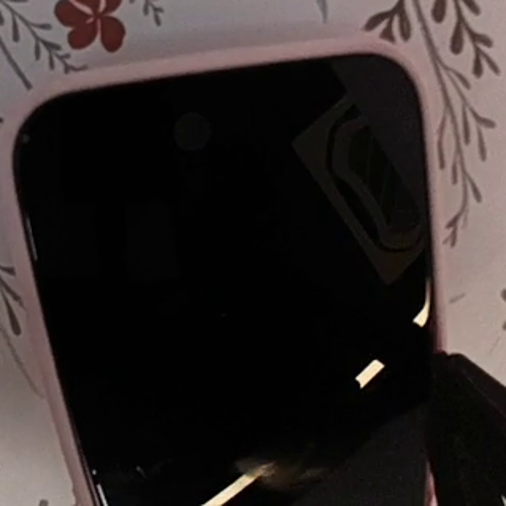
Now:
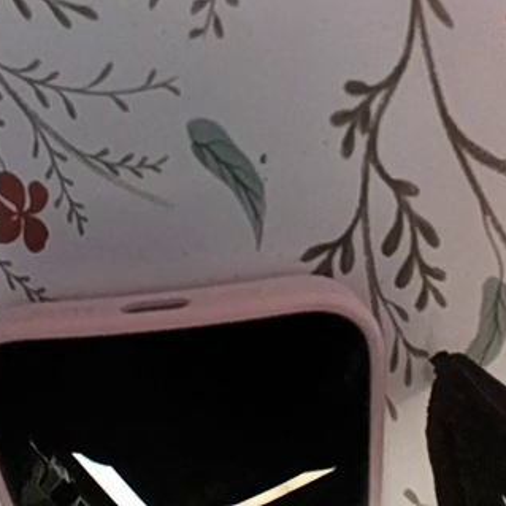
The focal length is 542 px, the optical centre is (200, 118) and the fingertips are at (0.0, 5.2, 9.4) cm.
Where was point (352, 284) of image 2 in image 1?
[414, 50]
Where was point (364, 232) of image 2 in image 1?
[413, 0]
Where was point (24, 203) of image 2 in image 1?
[99, 4]
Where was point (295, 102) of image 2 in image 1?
out of view
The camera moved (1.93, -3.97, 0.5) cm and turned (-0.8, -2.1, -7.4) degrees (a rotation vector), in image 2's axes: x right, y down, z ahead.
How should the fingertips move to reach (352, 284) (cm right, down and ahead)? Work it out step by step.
In image 1: (414, 50)
Lens distortion: noticeable, but triangulation still works here
With the camera's turn undone = (414, 50) rotated by (0.8, 2.1, 7.4) degrees = (445, 71)
Shift in y = 71 - 284 = -213 px
Pixels from centre = 71 - 118 = -47 px
Depth = (focal length * move down - pixels from centre * move ahead) / shift = (542 * (-3.97) - (-47) * 0.5) / (-213) = (-2151.74 - (-23.5)) / (-213) = -2128.24 / (-213) = 10.0 cm
Right of the camera: about 3.0 cm
Down from the camera: about 3.3 cm
From the fingertips = (right, down, depth) - fingertips = (3.0, 3.3, 10.0) - (0.0, 5.2, 9.4) = (3.0, -1.9, 0.6) cm
Between the fingers? maybe
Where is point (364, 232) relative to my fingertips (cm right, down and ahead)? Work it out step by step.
In image 1: (413, 0)
Lens distortion: noticeable, but triangulation still works here
With the camera's turn undone = (413, 0) rotated by (0.8, 2.1, 7.4) degrees = (451, 20)
Shift in y = 20 - 232 = -212 px
Pixels from centre = 20 - 118 = -98 px
Depth = (focal length * move down - pixels from centre * move ahead) / shift = (542 * (-3.97) - (-98) * 0.5) / (-212) = (-2151.74 - (-49)) / (-212) = -2102.74 / (-212) = 9.9 cm
Right of the camera: about 3.1 cm
Down from the camera: about 2.2 cm
From the fingertips = (right, down, depth) - fingertips = (3.1, 2.2, 9.9) - (0.0, 5.2, 9.4) = (3.1, -3.0, 0.5) cm
Between the fingers? no
